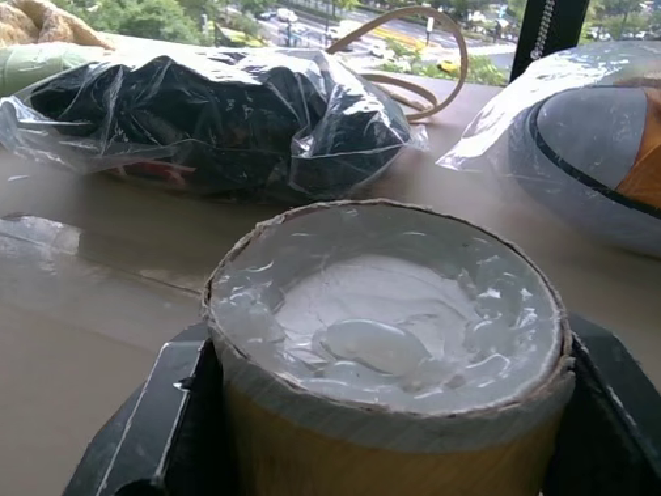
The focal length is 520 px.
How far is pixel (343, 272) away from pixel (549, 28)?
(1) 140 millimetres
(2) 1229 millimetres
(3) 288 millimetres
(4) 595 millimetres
(4) 595 millimetres

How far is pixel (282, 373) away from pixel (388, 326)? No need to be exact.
19 millimetres

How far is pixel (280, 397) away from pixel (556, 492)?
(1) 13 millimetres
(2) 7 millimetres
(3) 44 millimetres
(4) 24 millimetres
(3) 44 millimetres

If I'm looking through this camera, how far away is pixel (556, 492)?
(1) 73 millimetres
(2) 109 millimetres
(1) 73 millimetres

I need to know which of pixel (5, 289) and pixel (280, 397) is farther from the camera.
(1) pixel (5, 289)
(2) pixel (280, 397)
(1) pixel (5, 289)

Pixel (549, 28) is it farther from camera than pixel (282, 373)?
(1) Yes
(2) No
(1) Yes

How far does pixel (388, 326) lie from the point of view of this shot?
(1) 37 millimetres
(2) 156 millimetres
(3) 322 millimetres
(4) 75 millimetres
(4) 75 millimetres

